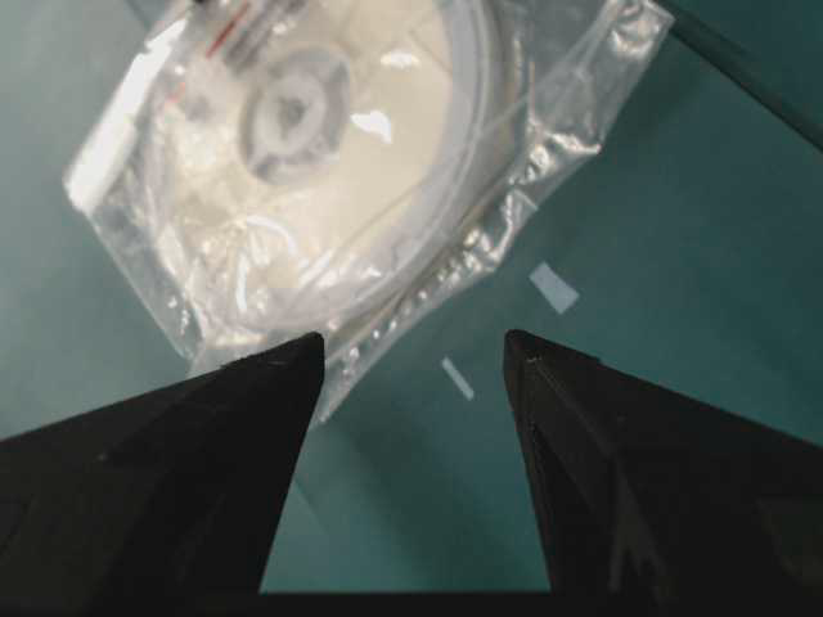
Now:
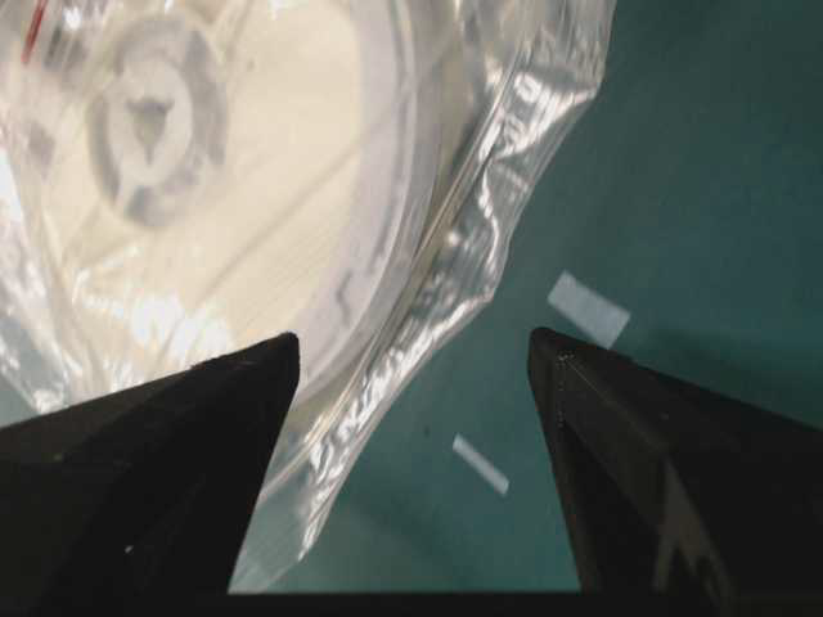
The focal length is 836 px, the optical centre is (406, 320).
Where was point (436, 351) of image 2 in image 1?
[449, 298]
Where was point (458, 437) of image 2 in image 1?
[446, 358]
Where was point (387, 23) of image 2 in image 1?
[472, 87]
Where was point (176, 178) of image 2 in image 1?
[299, 154]
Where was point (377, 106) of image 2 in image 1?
[451, 135]
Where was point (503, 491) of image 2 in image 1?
[469, 398]
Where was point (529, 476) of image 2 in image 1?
[489, 388]
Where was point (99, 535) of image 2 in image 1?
on the gripper
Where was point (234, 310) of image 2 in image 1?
[315, 249]
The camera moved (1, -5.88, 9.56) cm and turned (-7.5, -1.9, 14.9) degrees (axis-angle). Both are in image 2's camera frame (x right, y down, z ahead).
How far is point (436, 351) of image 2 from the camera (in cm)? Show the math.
Match in image 1: (449, 298)
Lens distortion: small
With the camera's turn undone = (449, 298) rotated by (7.5, 1.9, -14.9) degrees = (456, 174)
Parallax in y = 174 - 351 = -177 px
Pixels from centre = 174 - 320 = -146 px
Depth = (focal length * move down - pixels from centre * move ahead) / parallax = (836 * (-5.88) - (-146) * 9.56) / (-177) = (-4915.68 - (-1395.76)) / (-177) = -3519.92 / (-177) = 19.9 cm
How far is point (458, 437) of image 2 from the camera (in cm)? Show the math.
Match in image 1: (446, 358)
Lens distortion: small
With the camera's turn undone = (446, 358) rotated by (7.5, 1.9, -14.9) degrees = (468, 234)
Parallax in y = 234 - 437 = -203 px
Pixels from centre = 234 - 320 = -86 px
Depth = (focal length * move down - pixels from centre * move ahead) / parallax = (836 * (-5.88) - (-86) * 9.56) / (-203) = (-4915.68 - (-822.16)) / (-203) = -4093.52 / (-203) = 20.2 cm
